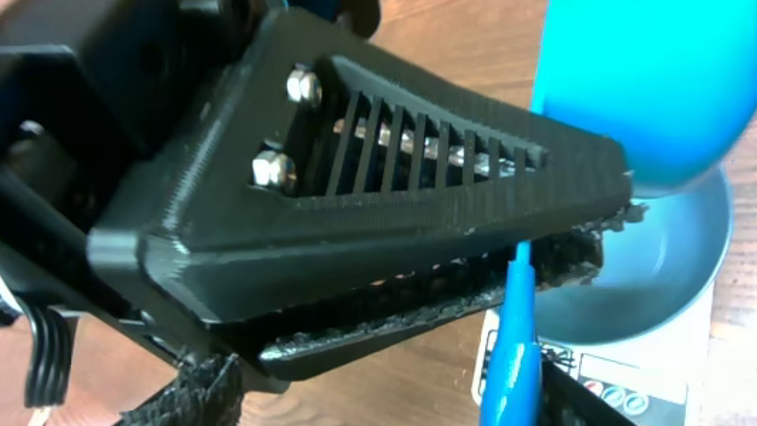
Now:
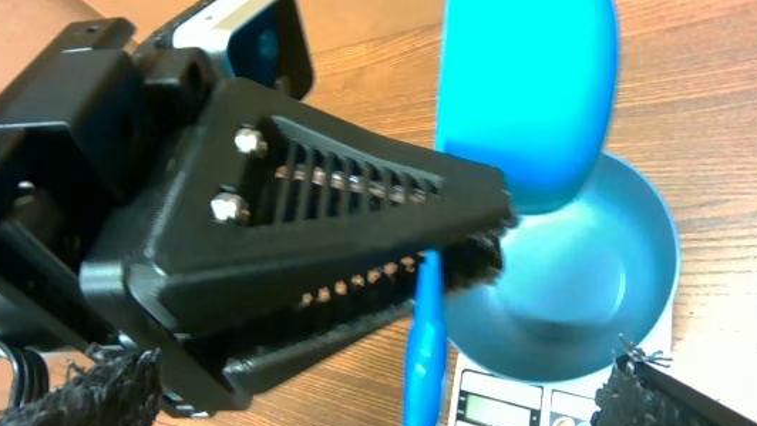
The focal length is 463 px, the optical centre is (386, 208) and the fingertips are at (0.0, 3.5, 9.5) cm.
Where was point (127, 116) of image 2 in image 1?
[153, 46]
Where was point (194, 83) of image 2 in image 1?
[240, 11]
